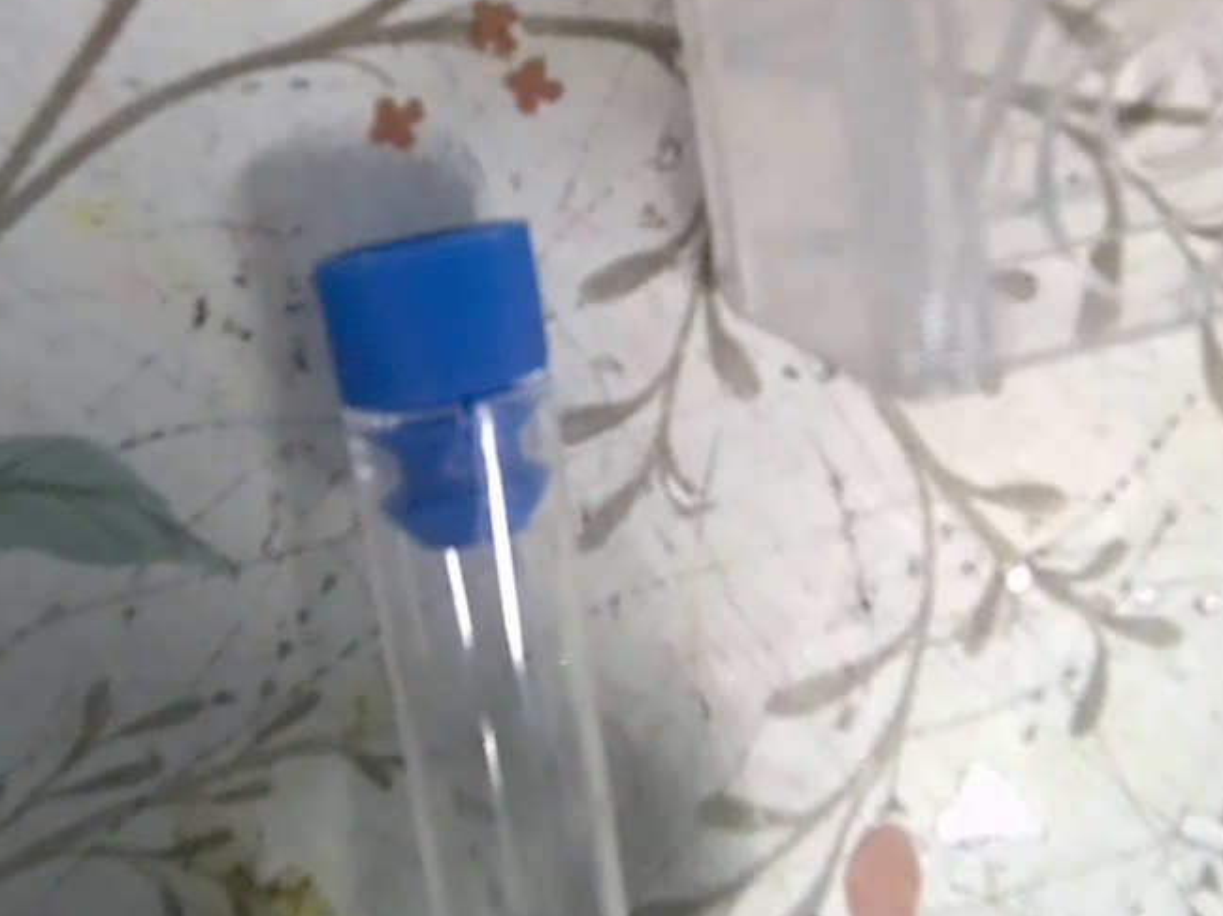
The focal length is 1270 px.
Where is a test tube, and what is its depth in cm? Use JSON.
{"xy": [428, 308], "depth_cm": 9.0}
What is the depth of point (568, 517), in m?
0.10
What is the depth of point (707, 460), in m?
0.10
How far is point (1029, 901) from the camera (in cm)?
11.5
